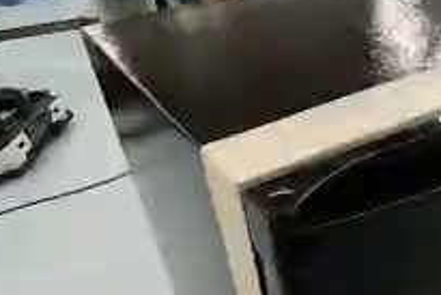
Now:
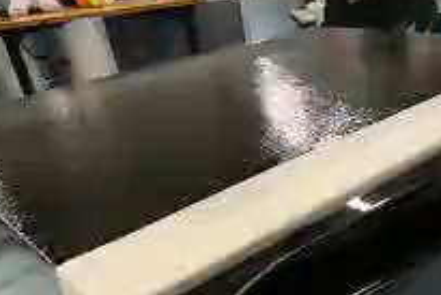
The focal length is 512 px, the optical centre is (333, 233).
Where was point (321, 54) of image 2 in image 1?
out of view
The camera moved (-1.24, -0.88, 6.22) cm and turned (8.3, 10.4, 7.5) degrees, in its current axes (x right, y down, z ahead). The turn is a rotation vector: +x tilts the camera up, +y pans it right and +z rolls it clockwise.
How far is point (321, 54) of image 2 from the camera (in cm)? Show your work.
In image 1: out of view, so can't triangulate
Estimated depth ≈ 46.1 cm
